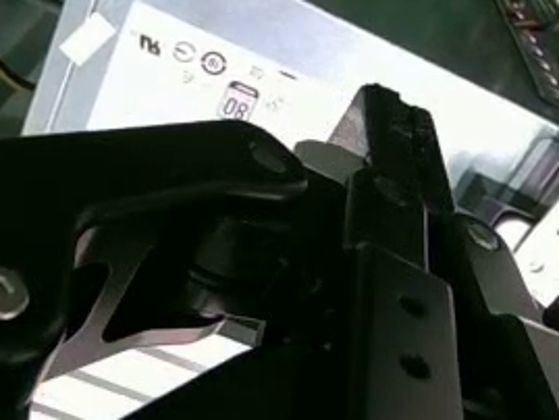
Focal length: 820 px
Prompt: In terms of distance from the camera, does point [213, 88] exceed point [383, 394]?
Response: yes

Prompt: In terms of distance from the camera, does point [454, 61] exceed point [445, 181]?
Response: yes

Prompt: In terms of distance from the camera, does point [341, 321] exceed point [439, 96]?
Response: no

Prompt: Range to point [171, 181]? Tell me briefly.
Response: The camera's distance to point [171, 181] comes out to 10.1 centimeters.

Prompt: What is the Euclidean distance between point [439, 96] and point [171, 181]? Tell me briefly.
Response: Point [439, 96] and point [171, 181] sit about 13.3 centimeters from each other.

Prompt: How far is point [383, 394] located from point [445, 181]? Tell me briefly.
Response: Point [383, 394] and point [445, 181] sit about 6.7 centimeters from each other.

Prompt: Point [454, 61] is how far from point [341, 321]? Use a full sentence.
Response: A straight line from point [341, 321] to point [454, 61] would be 14.8 centimeters long.

